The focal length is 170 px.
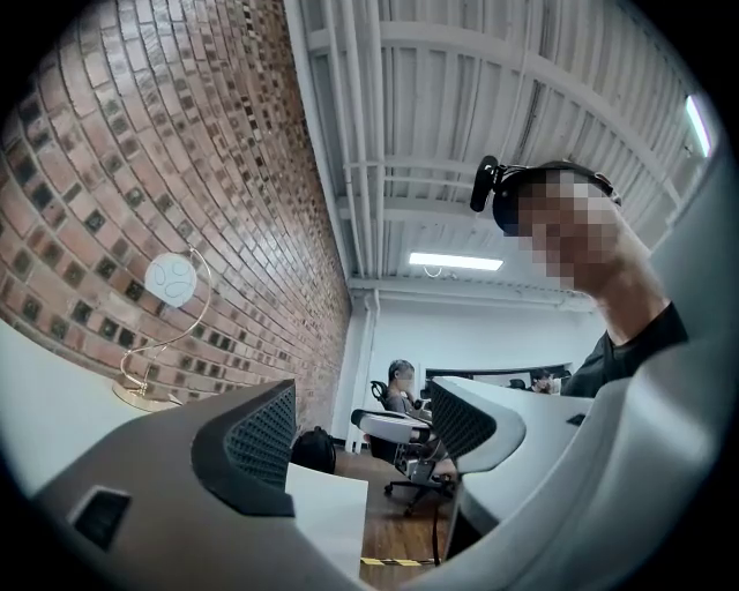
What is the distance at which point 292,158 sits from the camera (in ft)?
2.95

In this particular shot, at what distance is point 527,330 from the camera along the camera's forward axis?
2847 millimetres

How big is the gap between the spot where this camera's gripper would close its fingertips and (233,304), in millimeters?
777

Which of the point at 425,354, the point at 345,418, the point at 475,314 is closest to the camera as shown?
the point at 345,418

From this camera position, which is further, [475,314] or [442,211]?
[475,314]

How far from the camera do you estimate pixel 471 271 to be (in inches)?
113.93

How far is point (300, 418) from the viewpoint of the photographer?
1298mm

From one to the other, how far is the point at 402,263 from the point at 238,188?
2728 millimetres

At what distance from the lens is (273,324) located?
93.5cm

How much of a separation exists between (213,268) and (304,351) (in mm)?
1044

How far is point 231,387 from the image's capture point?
0.60 metres

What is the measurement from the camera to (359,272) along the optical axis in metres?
3.05

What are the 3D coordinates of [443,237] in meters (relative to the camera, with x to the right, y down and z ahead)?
(1.158, -0.798, 2.413)

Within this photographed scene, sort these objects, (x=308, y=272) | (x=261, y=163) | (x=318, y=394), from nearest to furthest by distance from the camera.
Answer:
(x=261, y=163) → (x=308, y=272) → (x=318, y=394)

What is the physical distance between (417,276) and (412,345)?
1.29 meters

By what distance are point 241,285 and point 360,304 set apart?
2.80 m

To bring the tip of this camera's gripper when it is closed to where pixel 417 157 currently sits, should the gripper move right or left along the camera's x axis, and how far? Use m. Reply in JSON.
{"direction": "right", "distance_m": 0.520}

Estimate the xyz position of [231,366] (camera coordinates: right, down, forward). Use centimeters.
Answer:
(-58.7, 33.2, 61.2)

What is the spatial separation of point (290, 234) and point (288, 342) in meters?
0.72

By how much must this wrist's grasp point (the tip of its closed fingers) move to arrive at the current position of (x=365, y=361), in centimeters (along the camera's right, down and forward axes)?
(-2.2, 107.3, 251.4)

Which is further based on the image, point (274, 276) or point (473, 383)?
point (274, 276)

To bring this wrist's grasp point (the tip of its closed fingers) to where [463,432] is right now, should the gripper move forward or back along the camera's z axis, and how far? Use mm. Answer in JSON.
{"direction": "back", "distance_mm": 55}

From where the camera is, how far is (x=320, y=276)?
64.25 inches

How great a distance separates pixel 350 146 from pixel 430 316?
288.0cm

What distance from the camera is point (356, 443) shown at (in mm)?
2030

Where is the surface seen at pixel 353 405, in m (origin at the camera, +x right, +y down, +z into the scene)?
(-0.182, 1.692, 2.275)

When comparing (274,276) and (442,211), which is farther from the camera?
(442,211)
